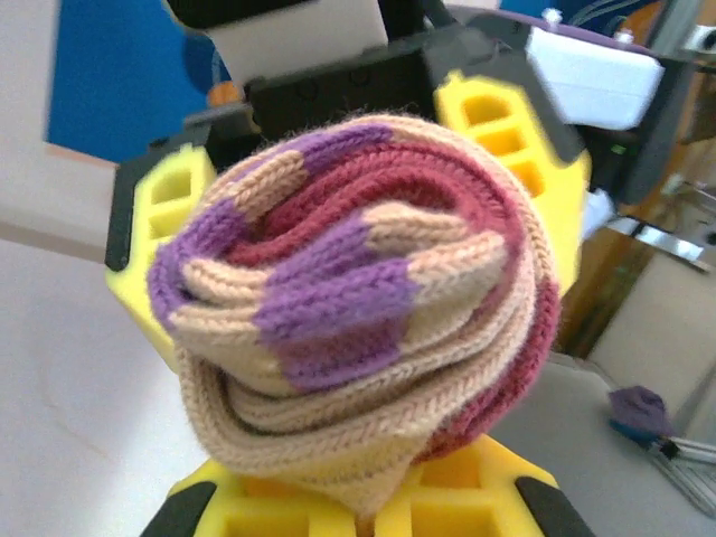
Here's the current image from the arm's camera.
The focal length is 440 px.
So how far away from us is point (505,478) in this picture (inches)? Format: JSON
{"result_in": 2.5}

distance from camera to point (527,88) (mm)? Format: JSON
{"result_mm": 106}

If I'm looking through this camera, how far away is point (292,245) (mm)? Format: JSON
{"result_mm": 54}

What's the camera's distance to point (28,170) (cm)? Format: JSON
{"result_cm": 62.0}

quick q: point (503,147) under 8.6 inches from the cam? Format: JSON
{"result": true}

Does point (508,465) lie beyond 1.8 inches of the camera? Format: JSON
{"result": true}

